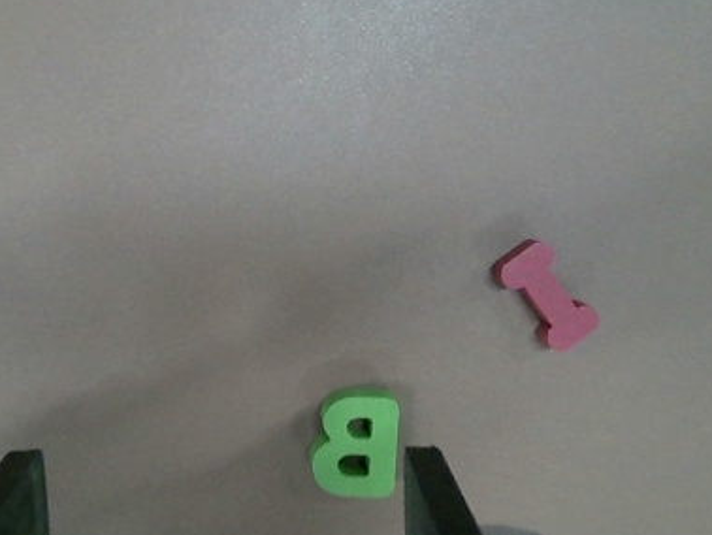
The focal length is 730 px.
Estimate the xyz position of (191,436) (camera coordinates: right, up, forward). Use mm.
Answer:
(-50, -51, 222)

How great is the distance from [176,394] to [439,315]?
8.3 cm

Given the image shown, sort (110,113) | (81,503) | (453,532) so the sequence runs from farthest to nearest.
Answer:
(81,503) > (110,113) > (453,532)

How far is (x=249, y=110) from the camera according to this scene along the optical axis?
206 mm

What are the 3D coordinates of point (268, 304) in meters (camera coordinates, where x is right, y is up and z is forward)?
(-0.026, -0.011, 0.218)

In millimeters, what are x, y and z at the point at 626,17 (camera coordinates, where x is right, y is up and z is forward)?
(78, 72, 214)

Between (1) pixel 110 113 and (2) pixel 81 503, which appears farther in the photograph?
(2) pixel 81 503

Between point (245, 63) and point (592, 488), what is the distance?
0.167m

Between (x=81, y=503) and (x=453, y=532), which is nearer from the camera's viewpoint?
(x=453, y=532)

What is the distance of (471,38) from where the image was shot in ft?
0.688

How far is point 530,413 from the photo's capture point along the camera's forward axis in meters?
0.233

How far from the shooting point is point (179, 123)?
0.205 m

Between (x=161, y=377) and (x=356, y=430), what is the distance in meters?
0.061

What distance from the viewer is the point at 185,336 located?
8.52 inches

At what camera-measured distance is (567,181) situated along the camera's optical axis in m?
0.221

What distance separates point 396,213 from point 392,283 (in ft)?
0.068

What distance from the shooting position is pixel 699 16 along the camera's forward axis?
0.216 meters

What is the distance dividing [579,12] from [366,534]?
0.169 metres

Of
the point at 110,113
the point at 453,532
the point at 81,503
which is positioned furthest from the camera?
the point at 81,503

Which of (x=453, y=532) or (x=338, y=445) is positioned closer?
(x=453, y=532)

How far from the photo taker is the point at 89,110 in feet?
0.660

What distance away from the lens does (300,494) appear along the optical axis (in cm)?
23.0

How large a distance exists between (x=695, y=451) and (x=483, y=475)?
66mm
